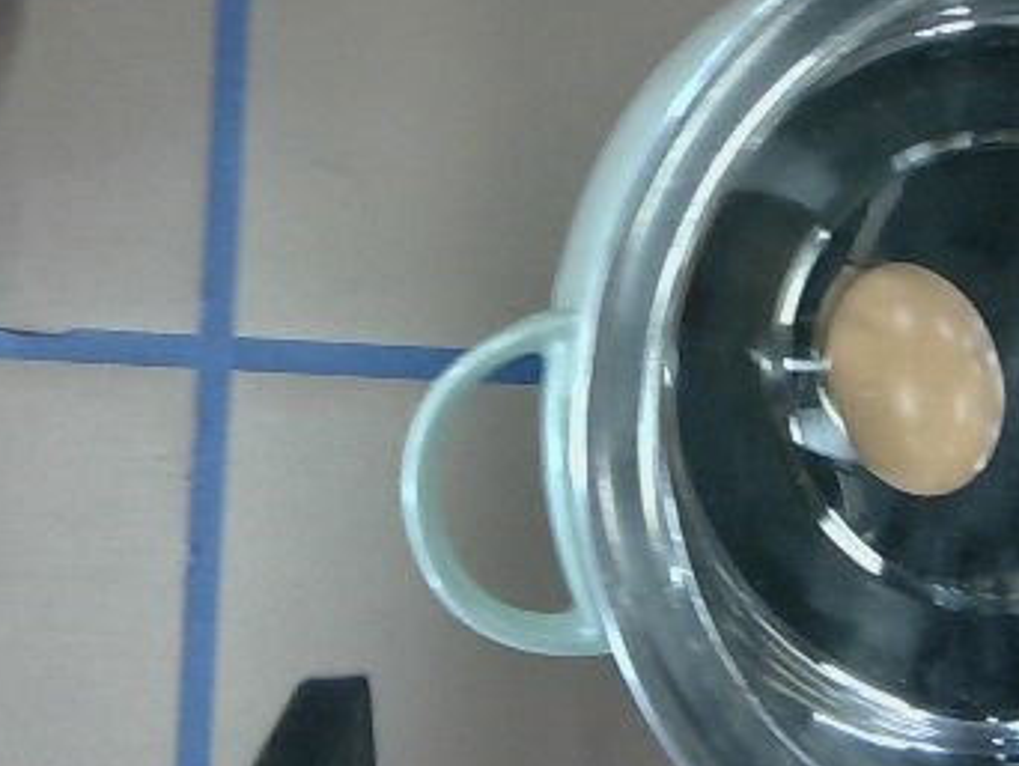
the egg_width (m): 0.043
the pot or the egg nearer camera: pot
